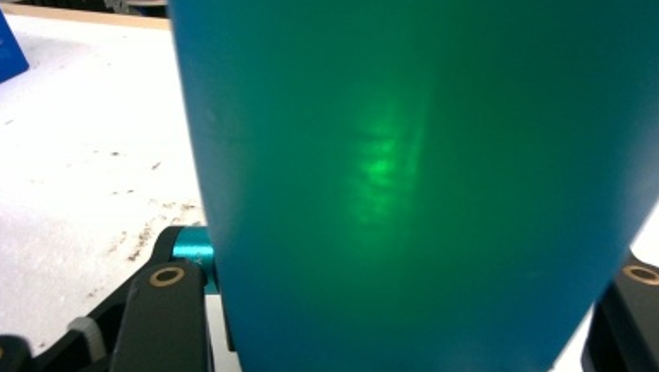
Prompt: Work out whether the spot at pixel (90, 222) or the spot at pixel (108, 16) is the more distant one.
Response: The spot at pixel (108, 16).

Prompt: Say which is more distant from the camera: the spot at pixel (6, 247) or the spot at pixel (91, 156).
Response: The spot at pixel (91, 156).

Prompt: Report the point-to-point distance between the spot at pixel (90, 222) and the spot at pixel (91, 156).
Response: Approximately 6.1 cm.

Prompt: I'd like to know which is nearer the camera: the spot at pixel (112, 23) or the spot at pixel (36, 105).
Response: The spot at pixel (36, 105).

Prompt: Looking at this photo, what's the depth of the spot at pixel (11, 278)?
Response: Approximately 16.8 cm.

